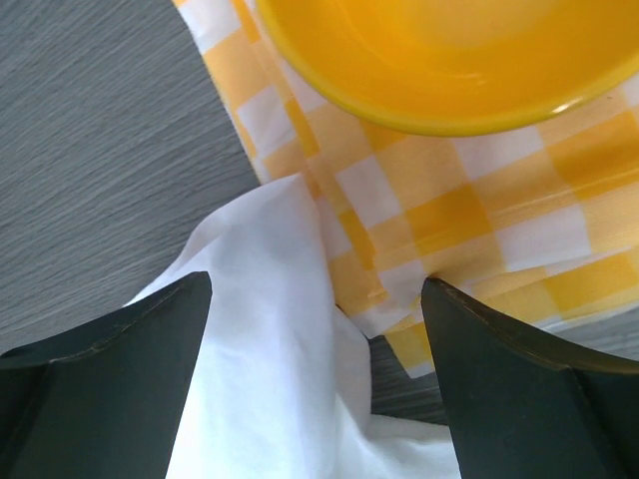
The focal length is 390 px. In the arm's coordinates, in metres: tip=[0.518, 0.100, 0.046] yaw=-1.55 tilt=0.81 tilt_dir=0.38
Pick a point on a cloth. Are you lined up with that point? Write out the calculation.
Cloth: at (520, 217)
Spot straight below the gripper: (318, 283)
Offset right in the image ~ 0.072 m
Offset up in the image ~ 0.028 m
Image right, in the arm's axes = (cos(yaw), sin(yaw)) = (cos(-1.55), sin(-1.55)) = (0.021, -1.000)
Image up, in the arm's axes = (-sin(yaw), cos(yaw)) = (1.000, 0.021)
Move = offset right * image right + offset up * image up = 0.072 * (0.021, -1.000) + 0.028 * (1.000, 0.021) = (0.030, -0.071) m
New position = tip + move = (0.518, 0.100) + (0.030, -0.071) = (0.548, 0.029) m
Length of the move = sqrt(0.030**2 + (-0.071)**2) = 0.077 m
Lined up (within 0.02 m)? 0.077 >= 0.02, so no
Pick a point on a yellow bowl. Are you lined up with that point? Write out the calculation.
Yellow bowl: at (426, 67)
Spot straight below the gripper: (318, 283)
Offset right in the image ~ 0.040 m
Offset up in the image ~ 0.077 m
Image right, in the arm's axes = (cos(yaw), sin(yaw)) = (cos(-1.55), sin(-1.55)) = (0.021, -1.000)
Image up, in the arm's axes = (-sin(yaw), cos(yaw)) = (1.000, 0.021)
Move = offset right * image right + offset up * image up = 0.040 * (0.021, -1.000) + 0.077 * (1.000, 0.021) = (0.078, -0.038) m
New position = tip + move = (0.518, 0.100) + (0.078, -0.038) = (0.596, 0.062) m
Length of the move = sqrt(0.078**2 + (-0.038)**2) = 0.087 m
Lined up (within 0.02 m)? 0.087 >= 0.02, so no
